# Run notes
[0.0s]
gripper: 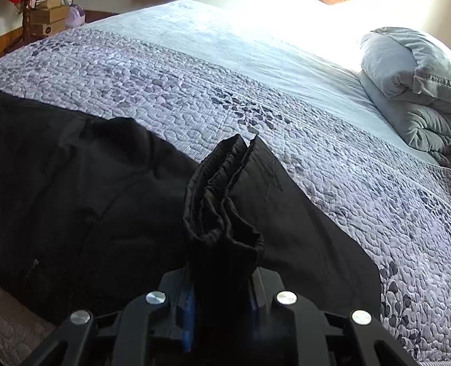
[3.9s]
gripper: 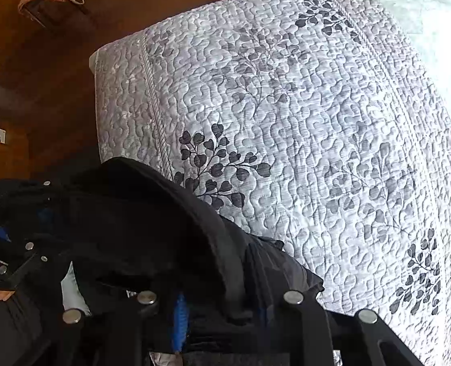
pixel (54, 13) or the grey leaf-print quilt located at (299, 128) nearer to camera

The grey leaf-print quilt located at (299, 128)

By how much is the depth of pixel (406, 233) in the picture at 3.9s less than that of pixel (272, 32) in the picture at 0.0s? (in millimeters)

841 mm

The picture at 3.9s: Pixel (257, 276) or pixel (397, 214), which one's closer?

Pixel (257, 276)

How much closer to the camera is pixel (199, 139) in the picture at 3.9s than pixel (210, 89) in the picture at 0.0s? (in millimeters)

113 mm

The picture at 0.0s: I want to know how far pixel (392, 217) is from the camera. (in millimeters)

Roughly 414 mm

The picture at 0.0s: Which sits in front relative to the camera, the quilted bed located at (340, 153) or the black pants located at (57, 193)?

The black pants

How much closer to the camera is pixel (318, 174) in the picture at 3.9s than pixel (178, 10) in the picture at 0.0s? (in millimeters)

641 mm

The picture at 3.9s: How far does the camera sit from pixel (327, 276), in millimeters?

Roughly 371 mm

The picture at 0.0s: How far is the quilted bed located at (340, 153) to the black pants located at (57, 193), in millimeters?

Roughly 541 mm

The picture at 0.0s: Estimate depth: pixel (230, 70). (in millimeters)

Roughly 669 mm

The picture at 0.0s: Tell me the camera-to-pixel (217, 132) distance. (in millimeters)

Roughly 421 mm

